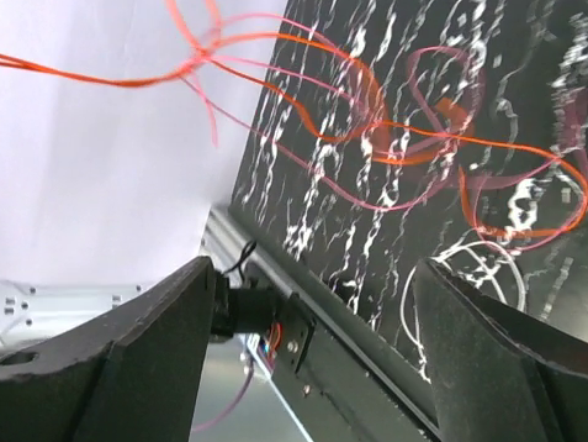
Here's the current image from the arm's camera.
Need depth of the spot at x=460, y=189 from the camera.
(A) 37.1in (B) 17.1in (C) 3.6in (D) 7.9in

B

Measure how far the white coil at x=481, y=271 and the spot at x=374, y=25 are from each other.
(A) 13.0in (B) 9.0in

A

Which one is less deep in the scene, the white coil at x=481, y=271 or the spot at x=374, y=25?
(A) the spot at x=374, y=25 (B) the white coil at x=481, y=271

B

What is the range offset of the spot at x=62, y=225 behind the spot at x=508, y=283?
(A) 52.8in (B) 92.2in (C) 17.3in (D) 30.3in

C

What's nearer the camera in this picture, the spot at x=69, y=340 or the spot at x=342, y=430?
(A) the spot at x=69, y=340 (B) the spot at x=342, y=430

A

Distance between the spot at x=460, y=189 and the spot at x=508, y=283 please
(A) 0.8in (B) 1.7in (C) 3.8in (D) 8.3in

C

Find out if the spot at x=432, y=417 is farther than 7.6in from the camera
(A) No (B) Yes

B

